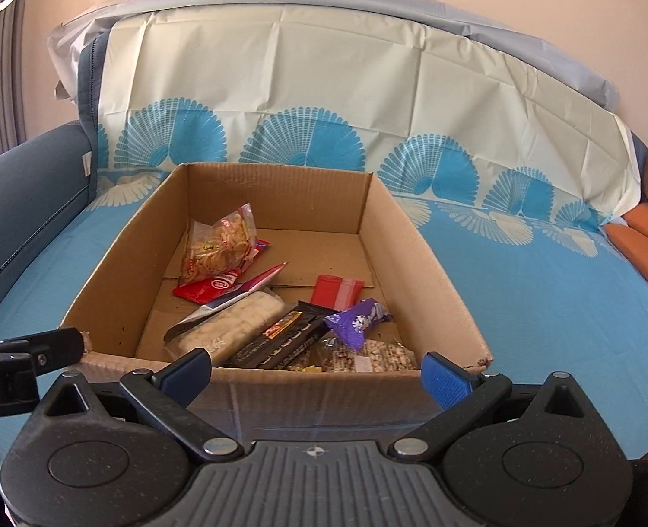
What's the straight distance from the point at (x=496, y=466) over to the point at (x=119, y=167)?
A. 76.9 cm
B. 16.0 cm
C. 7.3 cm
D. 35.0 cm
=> A
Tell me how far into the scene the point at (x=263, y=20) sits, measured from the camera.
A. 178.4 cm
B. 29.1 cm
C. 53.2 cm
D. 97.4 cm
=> C
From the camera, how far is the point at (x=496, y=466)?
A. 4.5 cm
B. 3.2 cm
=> A
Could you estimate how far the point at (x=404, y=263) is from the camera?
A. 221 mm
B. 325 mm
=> B
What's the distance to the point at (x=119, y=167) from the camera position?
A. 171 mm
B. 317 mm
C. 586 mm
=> C
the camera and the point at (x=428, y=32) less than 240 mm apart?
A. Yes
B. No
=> B
